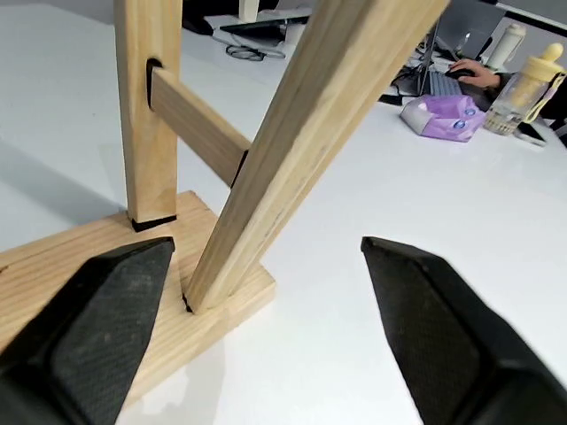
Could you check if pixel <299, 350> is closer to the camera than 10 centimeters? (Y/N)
N
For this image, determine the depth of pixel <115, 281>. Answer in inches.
2.6 inches
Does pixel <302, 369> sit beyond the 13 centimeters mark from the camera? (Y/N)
Y
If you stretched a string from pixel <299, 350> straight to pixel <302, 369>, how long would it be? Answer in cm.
1.3 centimeters
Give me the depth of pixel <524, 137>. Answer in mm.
630 millimeters
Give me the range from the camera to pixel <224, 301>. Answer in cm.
18.8 centimeters
